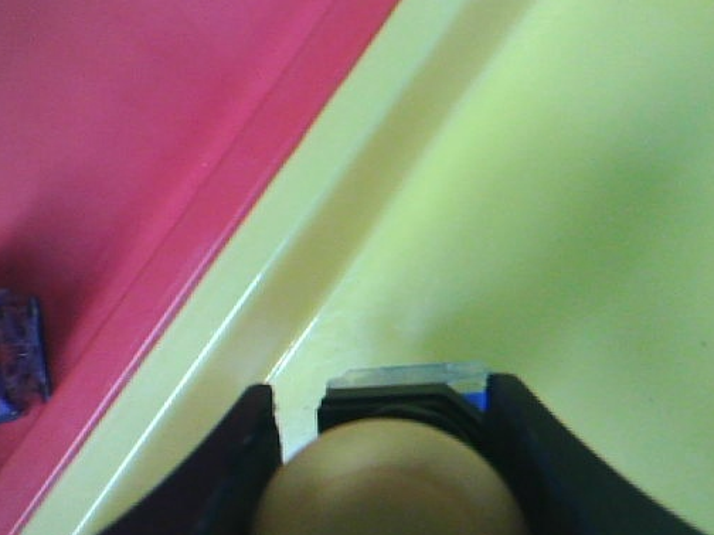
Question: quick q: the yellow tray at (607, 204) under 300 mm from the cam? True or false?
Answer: true

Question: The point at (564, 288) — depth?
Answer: 19.6 cm

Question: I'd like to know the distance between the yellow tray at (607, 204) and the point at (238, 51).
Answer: 11.9 cm

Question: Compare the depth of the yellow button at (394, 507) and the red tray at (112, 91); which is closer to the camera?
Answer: the yellow button

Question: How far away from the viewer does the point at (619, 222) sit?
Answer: 19.4 cm

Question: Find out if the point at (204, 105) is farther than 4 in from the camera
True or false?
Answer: true

